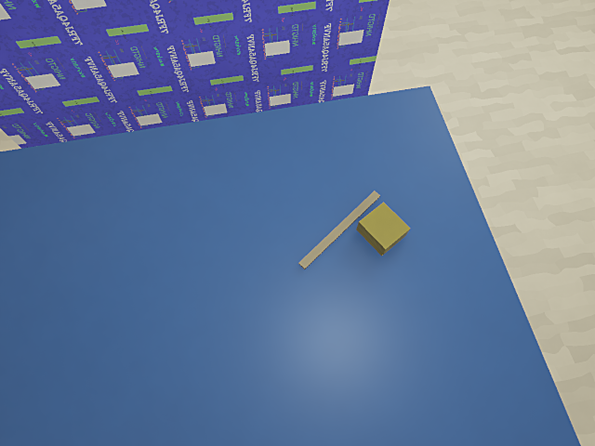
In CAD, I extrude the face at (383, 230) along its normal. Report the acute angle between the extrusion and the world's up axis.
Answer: 0°
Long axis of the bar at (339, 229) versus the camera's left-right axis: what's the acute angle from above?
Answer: 45°
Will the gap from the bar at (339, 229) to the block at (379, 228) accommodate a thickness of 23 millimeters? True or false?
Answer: false
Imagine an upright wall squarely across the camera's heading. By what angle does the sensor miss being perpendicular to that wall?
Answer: 24°
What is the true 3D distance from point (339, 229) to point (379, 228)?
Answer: 60 millimeters
